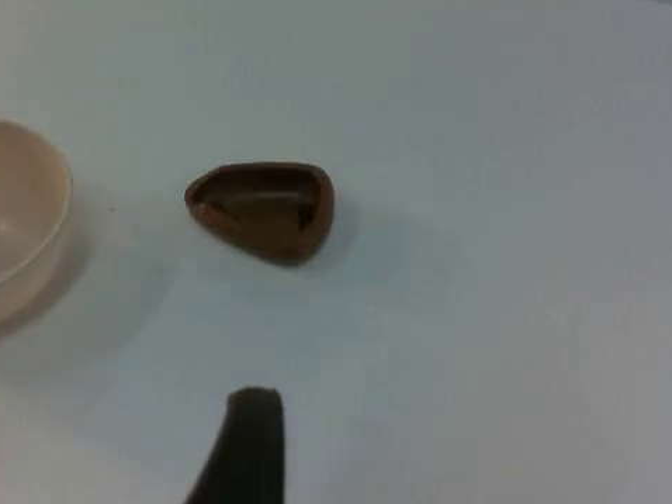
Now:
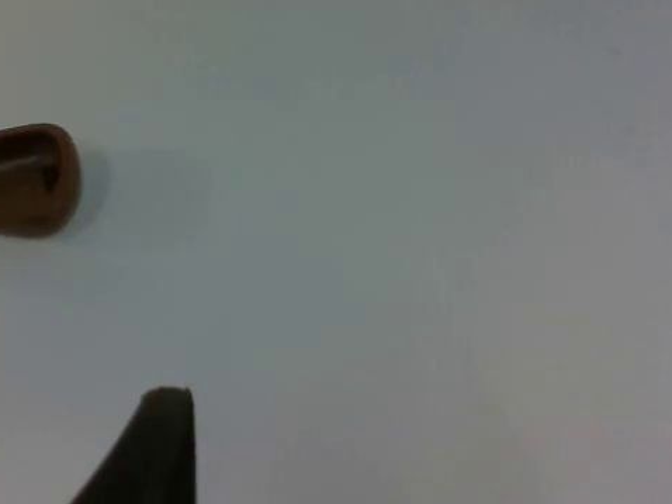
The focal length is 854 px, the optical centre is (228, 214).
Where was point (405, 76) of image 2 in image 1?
out of view
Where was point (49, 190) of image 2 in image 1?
[302, 226]
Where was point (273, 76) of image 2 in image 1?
[539, 167]
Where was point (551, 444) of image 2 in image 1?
out of view
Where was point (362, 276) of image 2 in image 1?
[591, 387]
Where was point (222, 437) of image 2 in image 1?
[417, 501]
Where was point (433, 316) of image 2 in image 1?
[660, 447]
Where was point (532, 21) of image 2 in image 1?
out of view
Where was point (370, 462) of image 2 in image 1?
out of view
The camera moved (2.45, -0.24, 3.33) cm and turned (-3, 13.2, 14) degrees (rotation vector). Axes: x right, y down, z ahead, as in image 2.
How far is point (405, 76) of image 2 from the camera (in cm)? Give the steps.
Same point in image 1: out of view, so can't triangulate
Depth by eye ≈ 57.1 cm
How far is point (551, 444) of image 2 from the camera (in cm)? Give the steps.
Same point in image 1: out of view, so can't triangulate
Depth by eye ≈ 40.3 cm
